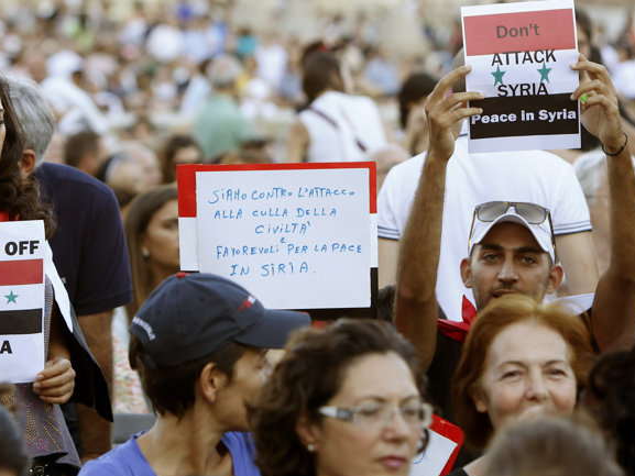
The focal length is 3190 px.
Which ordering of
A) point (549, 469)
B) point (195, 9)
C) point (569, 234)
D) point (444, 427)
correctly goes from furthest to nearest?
point (195, 9)
point (569, 234)
point (444, 427)
point (549, 469)

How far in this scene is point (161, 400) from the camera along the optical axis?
8635 mm

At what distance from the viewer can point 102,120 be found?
105ft

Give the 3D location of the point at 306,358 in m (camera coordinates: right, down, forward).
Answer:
(-0.03, 0.29, 7.74)

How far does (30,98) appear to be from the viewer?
10.9 meters

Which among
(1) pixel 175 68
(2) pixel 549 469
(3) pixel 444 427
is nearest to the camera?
(2) pixel 549 469

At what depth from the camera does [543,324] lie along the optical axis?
8.86m

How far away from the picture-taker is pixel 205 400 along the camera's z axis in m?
8.61

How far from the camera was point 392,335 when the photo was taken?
791cm

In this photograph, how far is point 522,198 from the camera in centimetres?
1153

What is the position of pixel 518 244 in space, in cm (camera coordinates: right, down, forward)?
(65, 2, 1033)

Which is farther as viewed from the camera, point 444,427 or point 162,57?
point 162,57

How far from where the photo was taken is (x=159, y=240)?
14.4 m

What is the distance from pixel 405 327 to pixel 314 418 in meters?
2.20

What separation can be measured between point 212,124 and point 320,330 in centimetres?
1749

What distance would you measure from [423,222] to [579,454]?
11.2 ft

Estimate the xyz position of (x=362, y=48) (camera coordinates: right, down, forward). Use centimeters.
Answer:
(84, -353, 5940)

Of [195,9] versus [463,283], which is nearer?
[463,283]

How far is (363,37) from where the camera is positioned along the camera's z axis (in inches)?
2615

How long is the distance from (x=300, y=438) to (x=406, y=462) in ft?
1.12

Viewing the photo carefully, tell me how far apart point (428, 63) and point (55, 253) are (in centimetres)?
5258

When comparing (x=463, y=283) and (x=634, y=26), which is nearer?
(x=463, y=283)

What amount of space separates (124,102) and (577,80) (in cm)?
3435
